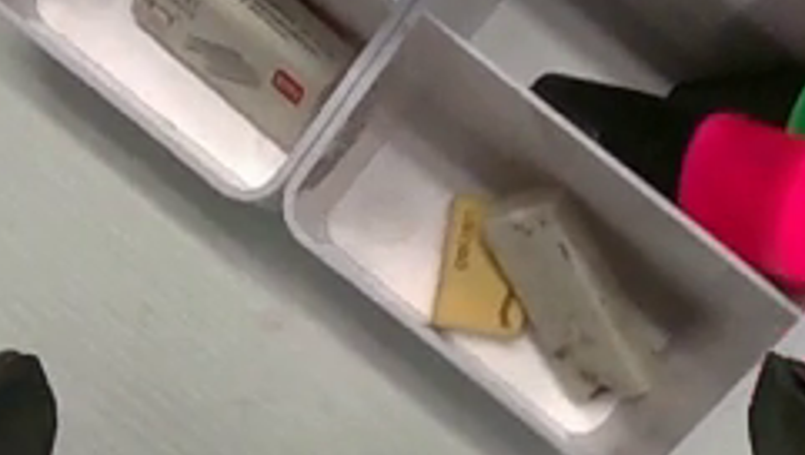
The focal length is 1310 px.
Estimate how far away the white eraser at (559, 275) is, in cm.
32.3
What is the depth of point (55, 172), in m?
0.335
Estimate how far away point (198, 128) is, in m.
0.330
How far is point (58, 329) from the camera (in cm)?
33.3
